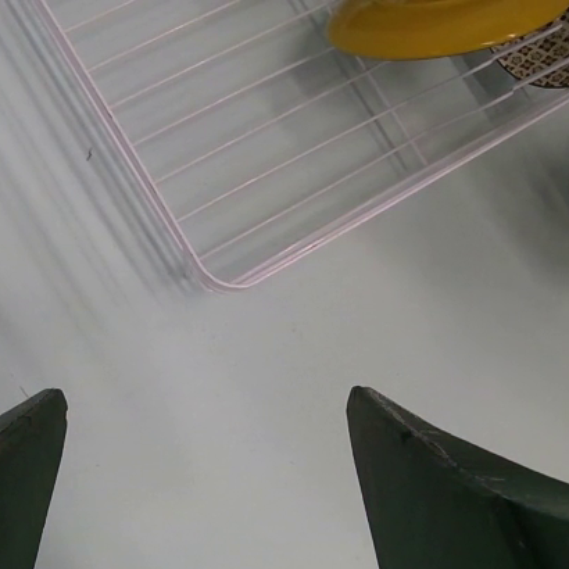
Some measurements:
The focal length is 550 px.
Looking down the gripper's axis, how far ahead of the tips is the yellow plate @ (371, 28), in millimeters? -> 271 millimeters forward.
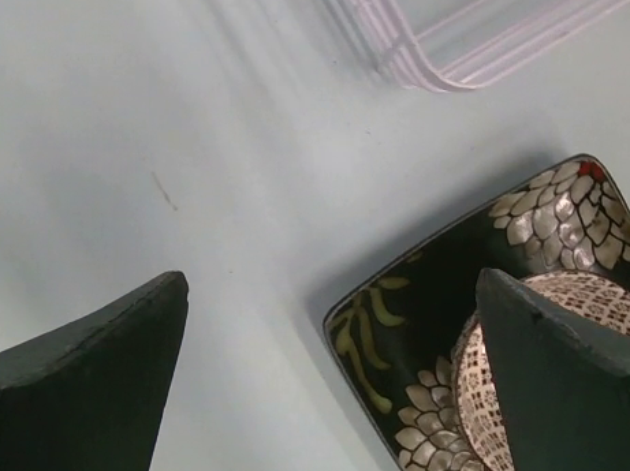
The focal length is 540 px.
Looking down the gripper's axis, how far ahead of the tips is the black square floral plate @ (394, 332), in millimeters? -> 68 millimeters forward.
